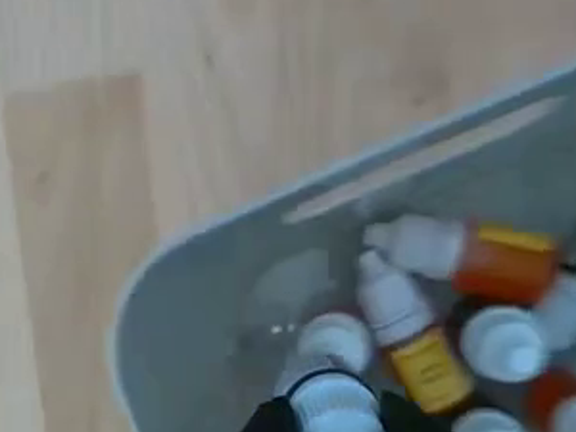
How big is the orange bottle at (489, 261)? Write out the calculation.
True size: about 4.7 cm
Edge pixels: (366, 238), (556, 275)
Apparent size = sqrt((556 - 366)^2 + (275 - 238)^2) = 194 px
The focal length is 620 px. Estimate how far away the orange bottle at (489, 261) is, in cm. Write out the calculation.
Distance from the camera = focal length * true size / apparent size = 620 * 4.7 / 194 = 15.0 cm
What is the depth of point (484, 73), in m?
0.183
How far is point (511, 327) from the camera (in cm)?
14.9
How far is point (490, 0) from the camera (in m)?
0.181
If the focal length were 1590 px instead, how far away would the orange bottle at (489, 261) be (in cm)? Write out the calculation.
Distance from the camera = focal length * true size / apparent size = 1590 * 4.7 / 194 = 38.5 cm
